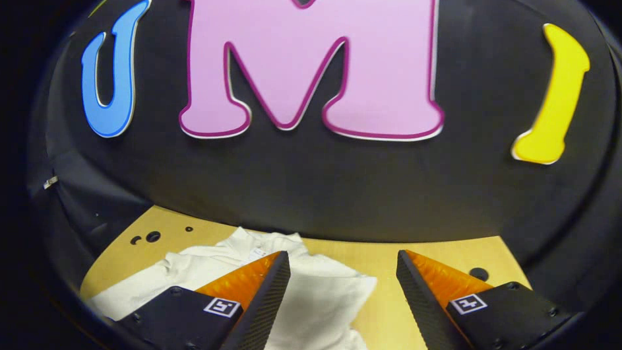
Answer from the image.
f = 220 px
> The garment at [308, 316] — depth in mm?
approx. 298 mm
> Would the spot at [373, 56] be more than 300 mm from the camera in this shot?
no
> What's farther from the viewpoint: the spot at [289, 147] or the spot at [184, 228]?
the spot at [184, 228]
